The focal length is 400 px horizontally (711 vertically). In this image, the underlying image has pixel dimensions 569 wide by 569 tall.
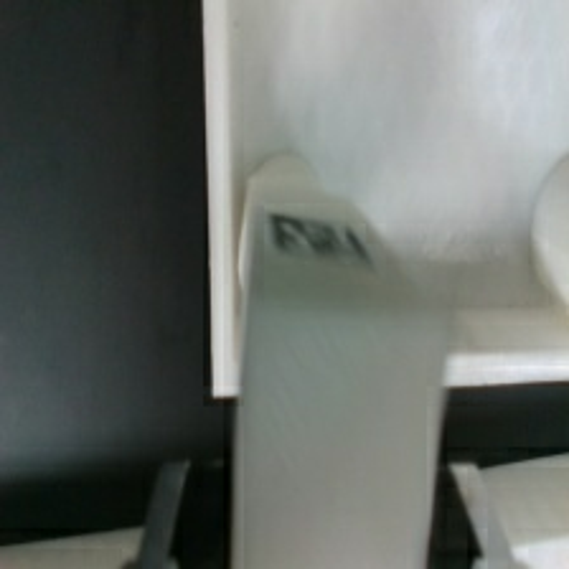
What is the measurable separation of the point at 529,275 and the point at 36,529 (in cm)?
21.4

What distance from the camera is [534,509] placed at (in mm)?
169

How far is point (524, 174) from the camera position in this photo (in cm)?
16.0

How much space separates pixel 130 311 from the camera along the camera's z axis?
0.512 feet

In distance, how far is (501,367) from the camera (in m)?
0.142

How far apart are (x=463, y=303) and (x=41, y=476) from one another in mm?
177

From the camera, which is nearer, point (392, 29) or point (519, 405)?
point (392, 29)

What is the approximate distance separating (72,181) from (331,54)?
97 mm

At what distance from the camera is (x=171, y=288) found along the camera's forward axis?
0.156 meters

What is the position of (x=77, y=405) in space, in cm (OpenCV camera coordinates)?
(-8.4, 2.8, 16.0)

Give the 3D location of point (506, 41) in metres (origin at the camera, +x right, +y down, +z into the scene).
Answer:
(0.082, -0.050, 0.151)

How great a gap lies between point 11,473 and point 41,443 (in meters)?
0.015

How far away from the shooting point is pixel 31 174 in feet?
0.475

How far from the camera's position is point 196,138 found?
14.8 centimetres

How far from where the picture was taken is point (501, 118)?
0.156 m

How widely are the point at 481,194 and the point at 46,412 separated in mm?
179

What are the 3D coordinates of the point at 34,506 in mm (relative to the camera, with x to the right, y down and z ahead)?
(-105, 53, 166)

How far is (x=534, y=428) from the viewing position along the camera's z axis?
182mm

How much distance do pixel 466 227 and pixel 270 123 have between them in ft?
0.268

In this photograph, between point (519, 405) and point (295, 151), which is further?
point (519, 405)
